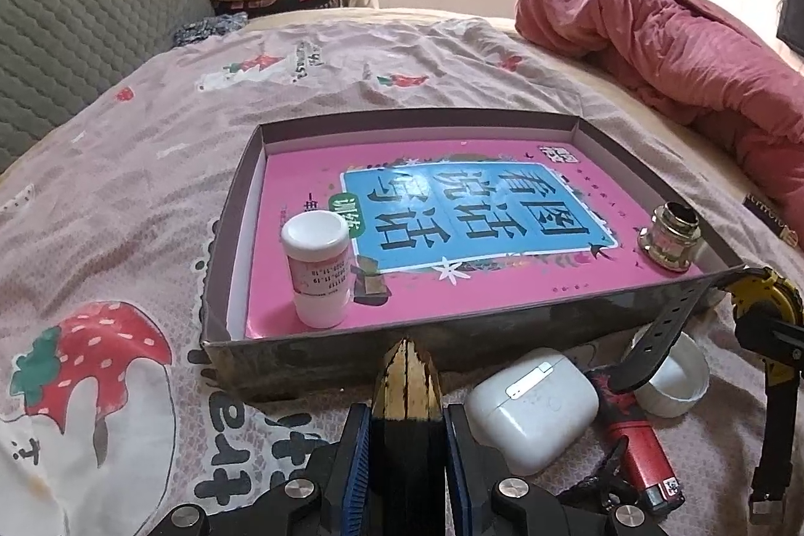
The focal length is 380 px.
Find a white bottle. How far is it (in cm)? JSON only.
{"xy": [315, 240], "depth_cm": 13.7}
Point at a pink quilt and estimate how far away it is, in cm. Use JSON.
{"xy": [685, 57], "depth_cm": 44.7}
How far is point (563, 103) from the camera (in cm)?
45.7
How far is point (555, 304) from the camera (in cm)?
14.4
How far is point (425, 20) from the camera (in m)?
1.01
